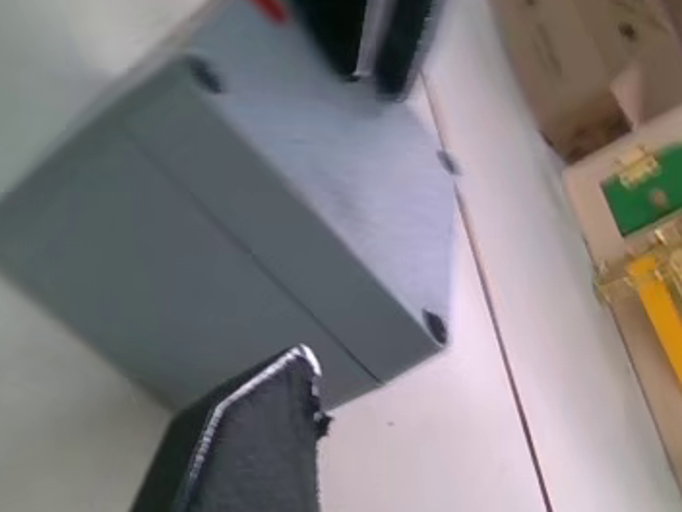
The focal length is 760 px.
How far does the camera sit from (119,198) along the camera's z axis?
0.122 m

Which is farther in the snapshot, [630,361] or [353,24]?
[630,361]

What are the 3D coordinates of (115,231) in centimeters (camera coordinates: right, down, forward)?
(-3.5, -0.4, 12.4)

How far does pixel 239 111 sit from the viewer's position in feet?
0.391

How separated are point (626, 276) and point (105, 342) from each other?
37.7 cm

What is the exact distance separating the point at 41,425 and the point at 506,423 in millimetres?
178

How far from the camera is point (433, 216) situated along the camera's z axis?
0.159 m

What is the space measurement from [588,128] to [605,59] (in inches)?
1.99

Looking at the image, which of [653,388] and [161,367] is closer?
[161,367]

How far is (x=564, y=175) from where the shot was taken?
20.55 inches

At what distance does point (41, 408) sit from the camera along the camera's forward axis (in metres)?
0.121

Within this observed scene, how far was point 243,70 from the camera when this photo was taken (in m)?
0.129

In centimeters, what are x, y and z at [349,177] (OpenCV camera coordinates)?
(0.2, -1.4, 13.8)

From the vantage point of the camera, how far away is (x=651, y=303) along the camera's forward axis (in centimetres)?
43.7

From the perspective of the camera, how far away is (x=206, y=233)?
12.4 cm

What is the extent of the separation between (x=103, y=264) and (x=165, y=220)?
0.014 metres

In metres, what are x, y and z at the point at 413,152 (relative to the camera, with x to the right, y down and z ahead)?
(0.016, -0.023, 0.169)

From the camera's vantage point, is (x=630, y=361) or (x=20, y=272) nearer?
(x=20, y=272)

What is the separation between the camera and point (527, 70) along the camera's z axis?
1.811 ft

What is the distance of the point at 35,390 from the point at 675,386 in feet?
1.265

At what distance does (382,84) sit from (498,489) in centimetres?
13.3
